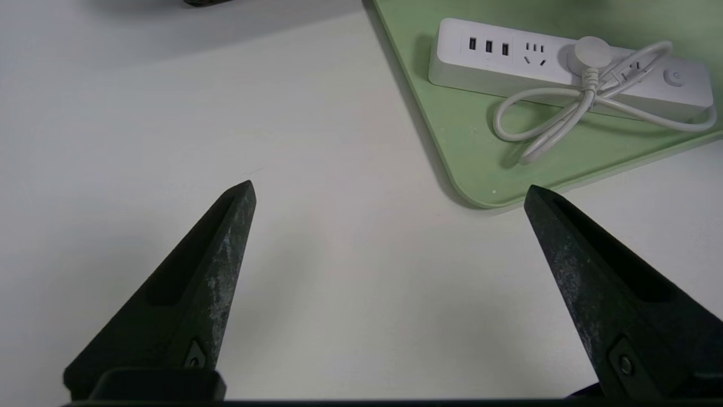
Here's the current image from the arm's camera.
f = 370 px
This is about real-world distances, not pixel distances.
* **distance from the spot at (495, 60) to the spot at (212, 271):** 292mm
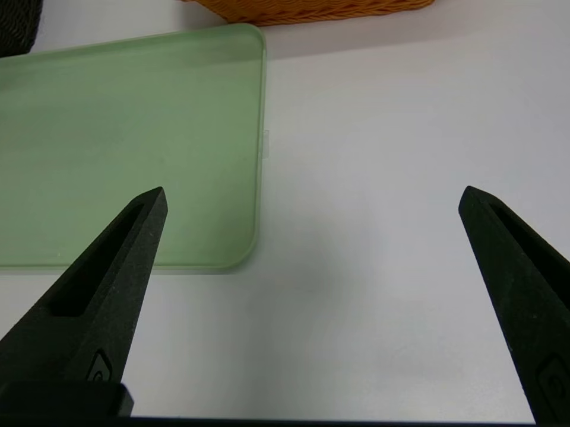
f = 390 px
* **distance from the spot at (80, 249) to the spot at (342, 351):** 270mm
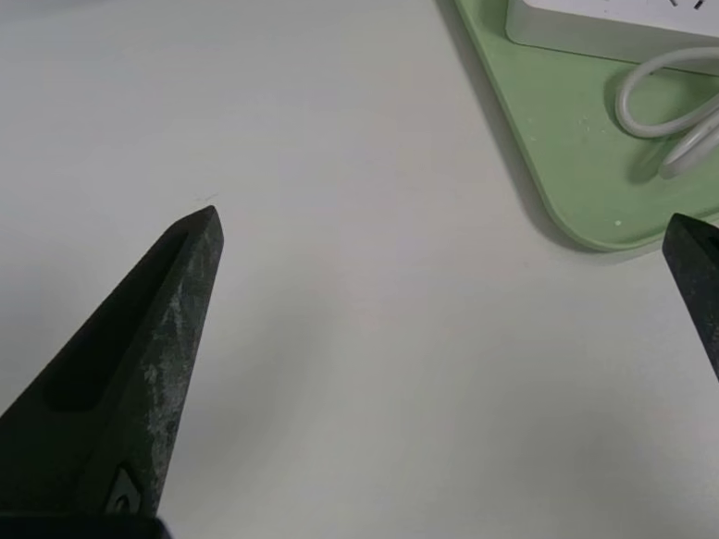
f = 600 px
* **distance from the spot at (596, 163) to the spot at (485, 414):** 136mm
